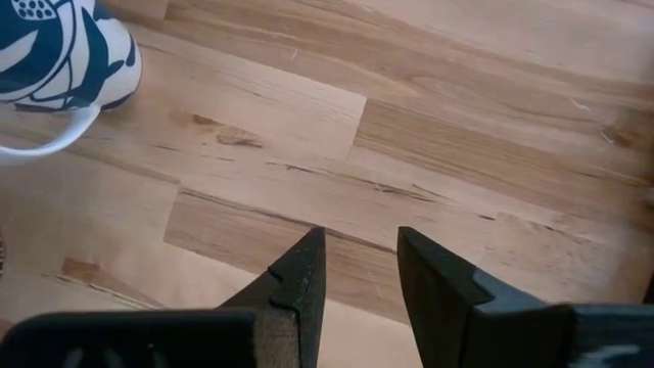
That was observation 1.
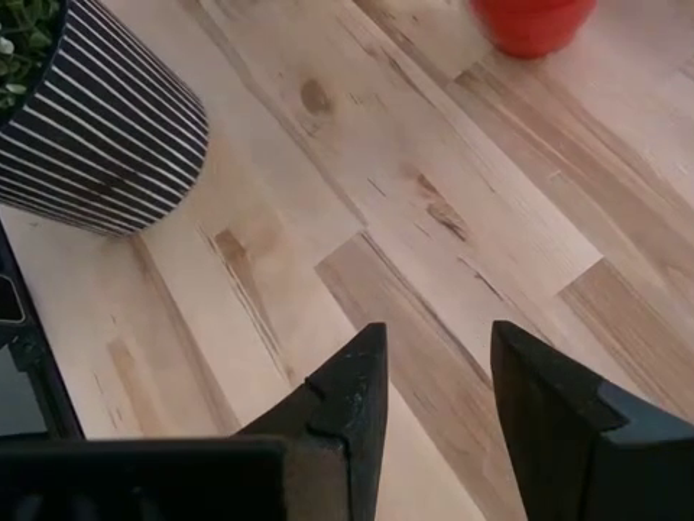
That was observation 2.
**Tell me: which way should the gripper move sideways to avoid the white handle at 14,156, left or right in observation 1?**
right

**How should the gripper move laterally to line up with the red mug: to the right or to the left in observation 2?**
right

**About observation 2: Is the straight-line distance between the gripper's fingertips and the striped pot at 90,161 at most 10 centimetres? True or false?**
false

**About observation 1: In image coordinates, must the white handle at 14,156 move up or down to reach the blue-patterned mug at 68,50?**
up

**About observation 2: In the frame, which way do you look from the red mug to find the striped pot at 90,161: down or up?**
down

